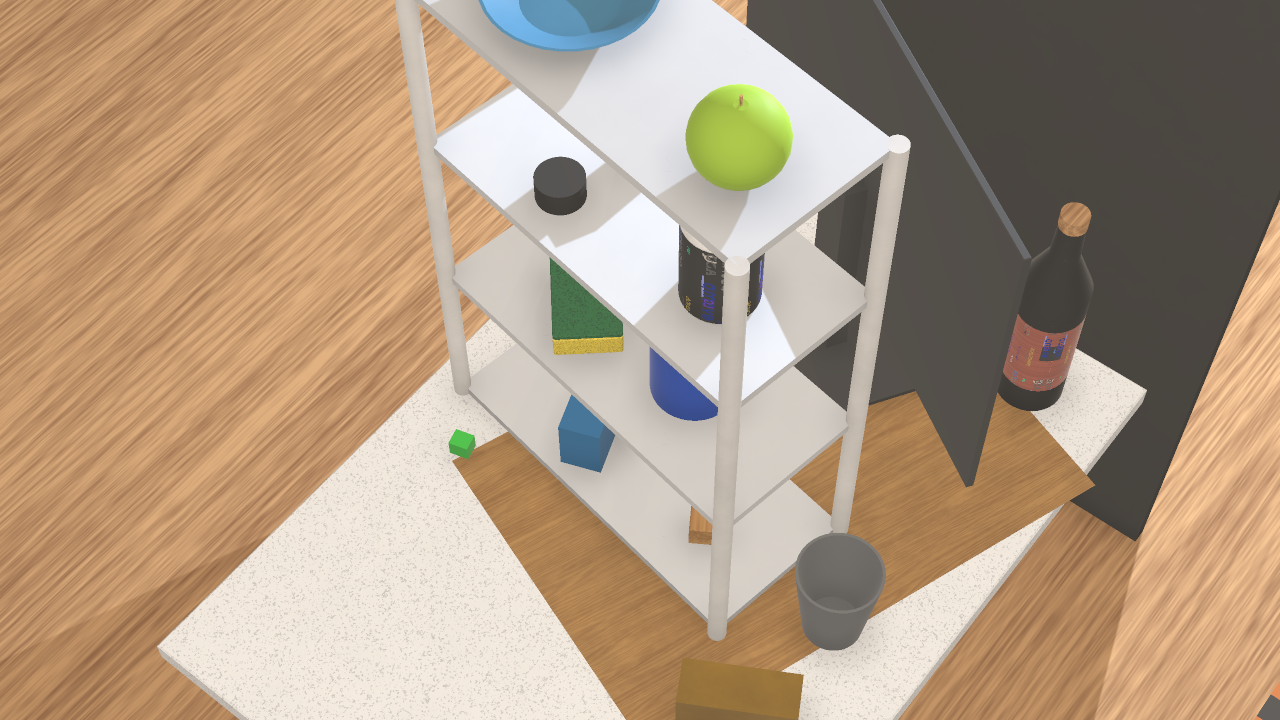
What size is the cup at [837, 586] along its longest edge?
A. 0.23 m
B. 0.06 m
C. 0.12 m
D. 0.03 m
C
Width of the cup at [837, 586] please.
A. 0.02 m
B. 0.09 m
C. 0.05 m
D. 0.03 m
B
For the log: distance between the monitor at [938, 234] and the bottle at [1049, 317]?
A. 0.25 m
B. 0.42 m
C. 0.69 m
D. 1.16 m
A
